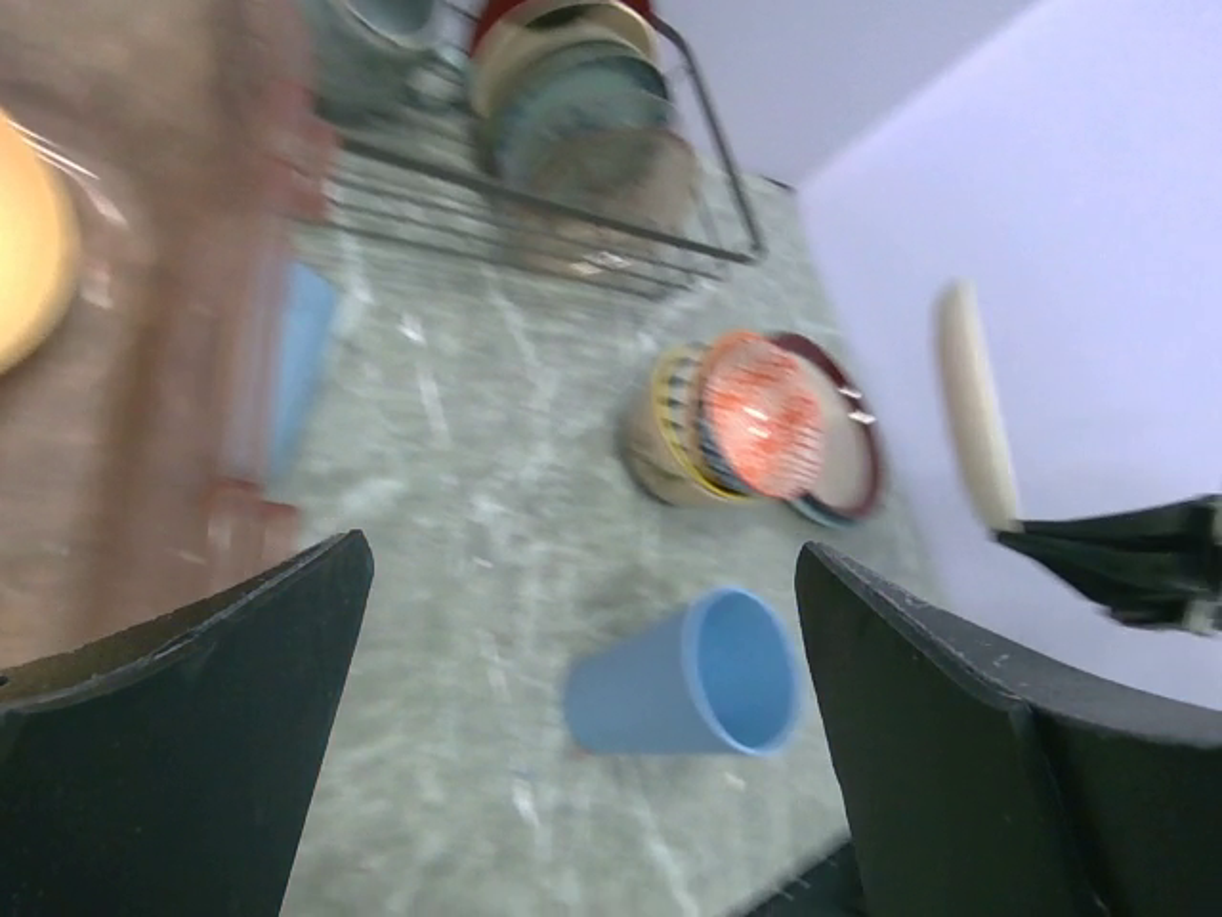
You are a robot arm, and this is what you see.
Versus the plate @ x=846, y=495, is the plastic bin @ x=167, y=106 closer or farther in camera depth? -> closer
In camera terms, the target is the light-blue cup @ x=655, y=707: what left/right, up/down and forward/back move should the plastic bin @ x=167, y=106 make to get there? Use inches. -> right 11.3in / down 13.4in / back 2.0in
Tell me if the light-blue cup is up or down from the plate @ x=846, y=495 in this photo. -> down
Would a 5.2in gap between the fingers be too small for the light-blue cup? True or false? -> false
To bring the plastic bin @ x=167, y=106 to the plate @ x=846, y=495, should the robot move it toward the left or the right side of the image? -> right
